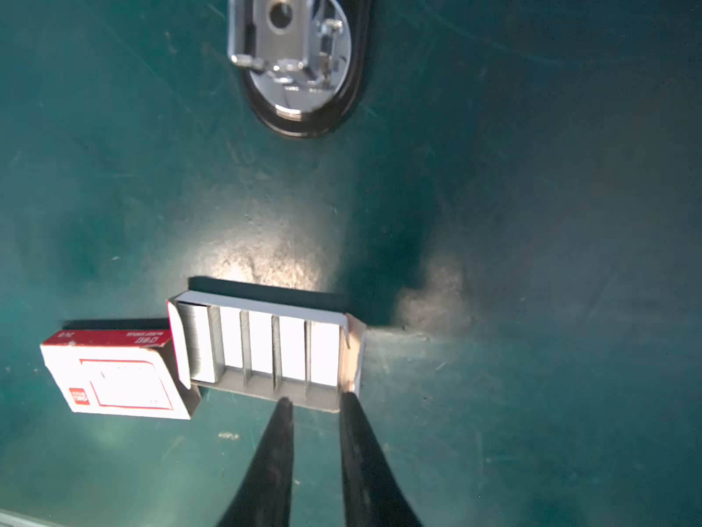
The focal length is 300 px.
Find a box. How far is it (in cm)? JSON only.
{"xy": [120, 372], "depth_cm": 13.2}
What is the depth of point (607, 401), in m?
0.106
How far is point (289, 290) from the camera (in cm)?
11.5
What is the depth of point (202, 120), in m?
0.100
